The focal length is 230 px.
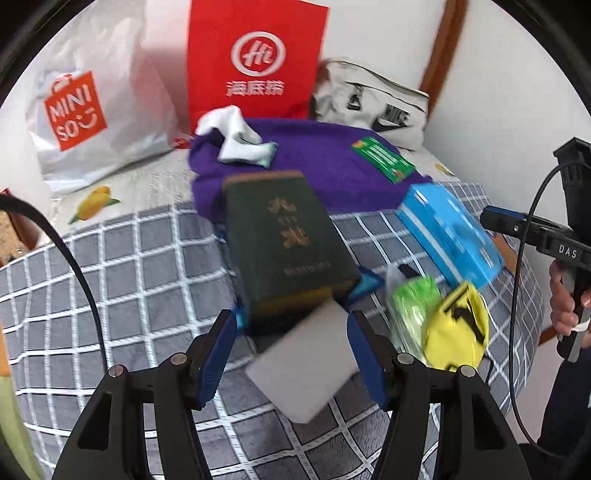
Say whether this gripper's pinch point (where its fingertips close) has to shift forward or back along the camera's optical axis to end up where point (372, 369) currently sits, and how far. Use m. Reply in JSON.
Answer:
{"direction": "back", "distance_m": 0.055}

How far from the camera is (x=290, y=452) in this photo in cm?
11.5

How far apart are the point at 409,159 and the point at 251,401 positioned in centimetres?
54.1

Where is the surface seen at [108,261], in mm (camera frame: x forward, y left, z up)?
(168, 179, -5)

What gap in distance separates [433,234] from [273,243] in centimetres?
21.3

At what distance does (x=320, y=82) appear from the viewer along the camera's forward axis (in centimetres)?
37.4

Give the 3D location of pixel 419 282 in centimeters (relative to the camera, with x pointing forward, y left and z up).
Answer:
(18.3, -11.7, -2.3)

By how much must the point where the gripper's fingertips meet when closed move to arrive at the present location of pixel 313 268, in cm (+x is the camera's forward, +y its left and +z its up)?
(1.2, -1.4, 2.7)

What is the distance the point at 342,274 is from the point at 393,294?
6.7cm

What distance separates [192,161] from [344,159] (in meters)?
0.25

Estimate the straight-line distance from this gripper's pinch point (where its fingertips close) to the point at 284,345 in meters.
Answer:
0.03

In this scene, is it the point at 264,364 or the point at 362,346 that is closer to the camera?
the point at 362,346

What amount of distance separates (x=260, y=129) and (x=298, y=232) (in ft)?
0.92

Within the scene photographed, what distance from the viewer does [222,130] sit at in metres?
0.25

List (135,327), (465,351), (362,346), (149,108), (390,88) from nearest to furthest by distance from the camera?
1. (362,346)
2. (465,351)
3. (135,327)
4. (149,108)
5. (390,88)

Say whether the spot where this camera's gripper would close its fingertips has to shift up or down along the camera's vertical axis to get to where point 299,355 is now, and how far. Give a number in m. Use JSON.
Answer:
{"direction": "down", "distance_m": 0.032}

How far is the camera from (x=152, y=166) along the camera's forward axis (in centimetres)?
27.6

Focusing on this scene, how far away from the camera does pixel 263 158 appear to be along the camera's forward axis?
0.28 metres

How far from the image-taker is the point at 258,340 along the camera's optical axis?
0.551 feet

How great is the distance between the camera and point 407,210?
0.892ft

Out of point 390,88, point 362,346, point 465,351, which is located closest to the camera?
point 362,346

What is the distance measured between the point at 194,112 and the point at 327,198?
0.913 feet

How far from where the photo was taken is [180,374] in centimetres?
6.4

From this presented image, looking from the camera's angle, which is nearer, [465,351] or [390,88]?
[465,351]

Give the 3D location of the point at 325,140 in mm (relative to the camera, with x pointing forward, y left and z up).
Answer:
(386, -65, 218)

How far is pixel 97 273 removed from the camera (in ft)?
0.53

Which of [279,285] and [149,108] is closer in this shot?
[279,285]
